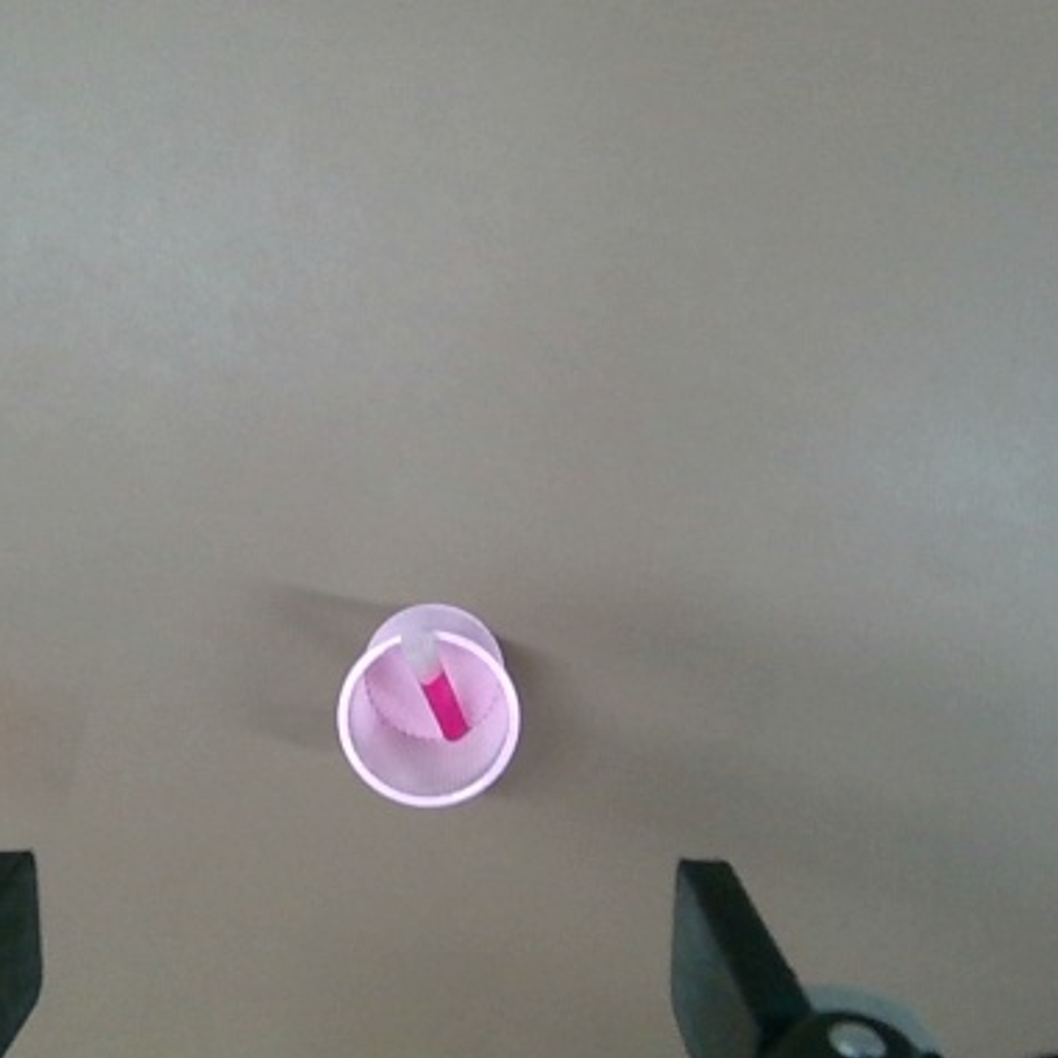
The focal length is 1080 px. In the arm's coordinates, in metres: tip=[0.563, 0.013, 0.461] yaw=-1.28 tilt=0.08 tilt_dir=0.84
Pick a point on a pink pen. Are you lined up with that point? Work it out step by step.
Pink pen: at (421, 652)
Where the gripper would land: (439, 628)
Error right in the picture ≈ -0.010 m
Error up in the picture ≈ -0.014 m
Picture right, in the arm's axes = (cos(yaw), sin(yaw)) = (cos(-1.28), sin(-1.28)) = (0.287, -0.958)
Picture up, in the arm's axes = (-sin(yaw), cos(yaw)) = (0.958, 0.287)
Move = error right · picture right + error up · picture up = -0.010 · (0.287, -0.958) + (-0.014) · (0.958, 0.287) = (-0.016, 0.006) m
Target = tip + move = (0.563, 0.013) + (-0.016, 0.006) = (0.547, 0.019) m
Length of the move = √((-0.016)² + 0.006²) = 0.017 m
Lined up (within 0.02 m)? 0.017 < 0.02, so yes
